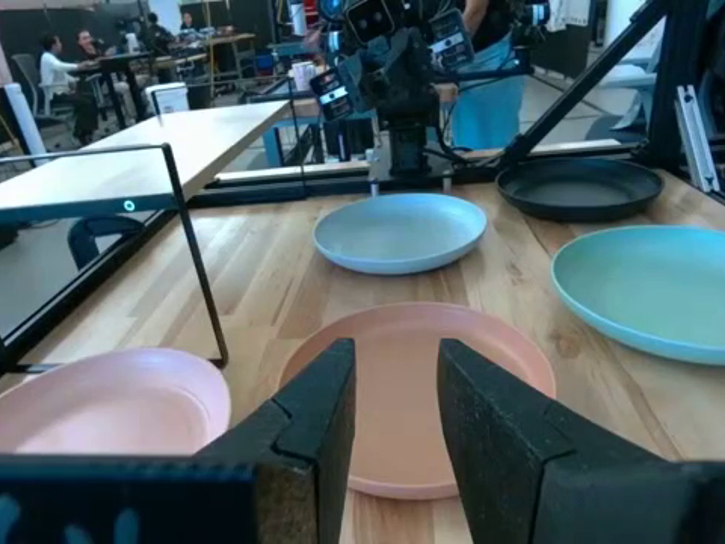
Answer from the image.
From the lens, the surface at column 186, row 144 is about 0.489 m away.
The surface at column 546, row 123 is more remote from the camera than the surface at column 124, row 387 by 0.314 m.
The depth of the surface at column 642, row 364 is 0.350 m.
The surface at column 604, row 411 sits 0.315 m from the camera.
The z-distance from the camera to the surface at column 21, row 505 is 0.035 m.
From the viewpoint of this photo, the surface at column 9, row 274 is 2.891 m away.
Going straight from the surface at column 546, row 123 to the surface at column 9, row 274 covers 3.242 m.
